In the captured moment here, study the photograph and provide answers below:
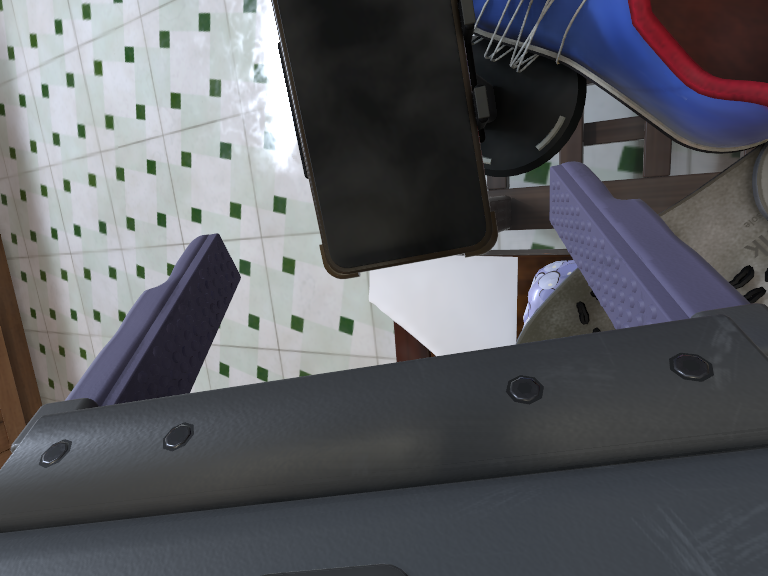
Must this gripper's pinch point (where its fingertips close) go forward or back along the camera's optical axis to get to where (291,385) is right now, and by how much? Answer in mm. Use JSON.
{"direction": "back", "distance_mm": 82}

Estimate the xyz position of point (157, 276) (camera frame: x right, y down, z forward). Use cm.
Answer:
(-57.8, -2.9, 112.8)

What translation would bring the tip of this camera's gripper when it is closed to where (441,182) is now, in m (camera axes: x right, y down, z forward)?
(0.025, -0.025, 0.040)

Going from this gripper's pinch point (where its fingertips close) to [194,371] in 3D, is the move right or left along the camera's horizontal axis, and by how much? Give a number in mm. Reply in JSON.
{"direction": "left", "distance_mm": 53}

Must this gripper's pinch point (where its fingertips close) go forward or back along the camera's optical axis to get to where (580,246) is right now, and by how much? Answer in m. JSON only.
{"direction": "back", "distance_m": 0.030}

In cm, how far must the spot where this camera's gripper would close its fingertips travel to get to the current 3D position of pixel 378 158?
5.4

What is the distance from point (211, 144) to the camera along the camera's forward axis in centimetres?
94.8

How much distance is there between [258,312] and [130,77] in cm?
62.3

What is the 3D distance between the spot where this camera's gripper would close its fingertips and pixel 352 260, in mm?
52

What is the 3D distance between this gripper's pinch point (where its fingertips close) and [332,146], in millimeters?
63

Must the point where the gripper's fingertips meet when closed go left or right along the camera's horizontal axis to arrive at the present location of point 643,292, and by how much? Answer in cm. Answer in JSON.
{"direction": "right", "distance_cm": 5.2}

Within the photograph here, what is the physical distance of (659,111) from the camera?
0.674ft

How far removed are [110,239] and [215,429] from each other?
1339 mm

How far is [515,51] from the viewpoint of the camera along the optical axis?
234 millimetres

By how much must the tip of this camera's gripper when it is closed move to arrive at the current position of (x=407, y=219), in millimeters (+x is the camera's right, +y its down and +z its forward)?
(11, -9, 44)

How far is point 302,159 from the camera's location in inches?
8.11

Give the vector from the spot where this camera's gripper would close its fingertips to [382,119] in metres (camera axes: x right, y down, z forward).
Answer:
(0.000, -0.051, 0.038)

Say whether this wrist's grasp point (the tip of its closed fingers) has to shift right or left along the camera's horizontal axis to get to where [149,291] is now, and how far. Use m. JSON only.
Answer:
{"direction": "left", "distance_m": 0.068}

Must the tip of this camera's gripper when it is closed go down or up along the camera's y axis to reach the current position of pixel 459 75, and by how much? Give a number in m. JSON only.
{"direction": "up", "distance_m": 0.067}

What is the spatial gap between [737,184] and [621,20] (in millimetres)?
98
